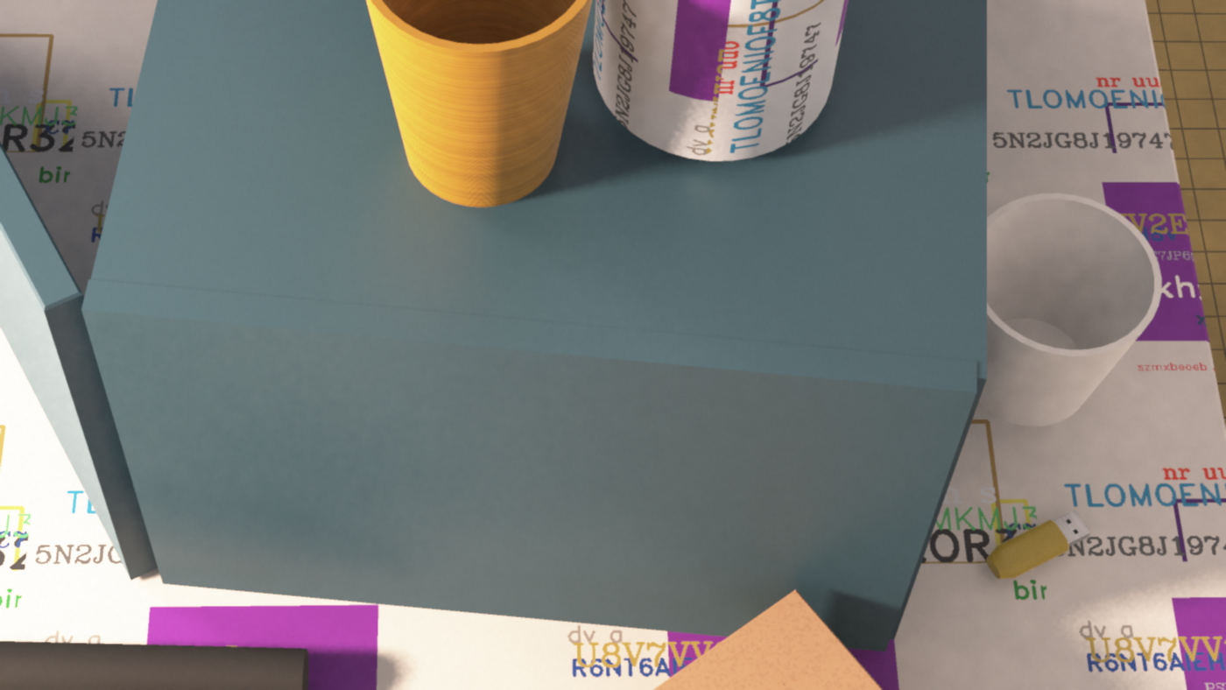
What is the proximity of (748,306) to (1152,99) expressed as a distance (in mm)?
399

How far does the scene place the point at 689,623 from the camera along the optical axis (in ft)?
3.088

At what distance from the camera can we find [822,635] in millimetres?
885

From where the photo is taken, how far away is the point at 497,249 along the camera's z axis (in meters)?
0.789

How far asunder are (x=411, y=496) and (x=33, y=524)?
194mm

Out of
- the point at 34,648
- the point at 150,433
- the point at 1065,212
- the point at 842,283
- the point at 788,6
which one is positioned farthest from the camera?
the point at 1065,212

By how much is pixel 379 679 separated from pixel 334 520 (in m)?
0.083

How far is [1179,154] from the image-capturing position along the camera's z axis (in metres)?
1.854

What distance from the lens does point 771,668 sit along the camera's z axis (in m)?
0.877

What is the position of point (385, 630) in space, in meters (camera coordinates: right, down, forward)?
(-0.093, 0.117, 0.945)

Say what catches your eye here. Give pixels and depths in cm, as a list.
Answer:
- cup (1060, 301): 101.8 cm

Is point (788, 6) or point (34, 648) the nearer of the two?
point (788, 6)

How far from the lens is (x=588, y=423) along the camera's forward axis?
806 mm

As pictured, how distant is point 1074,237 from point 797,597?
0.214 m

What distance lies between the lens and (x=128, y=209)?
791 millimetres

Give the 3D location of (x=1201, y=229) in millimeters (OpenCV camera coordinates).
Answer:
(463, -91, 1817)

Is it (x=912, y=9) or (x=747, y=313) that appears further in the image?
(x=912, y=9)

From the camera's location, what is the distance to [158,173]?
79.9cm
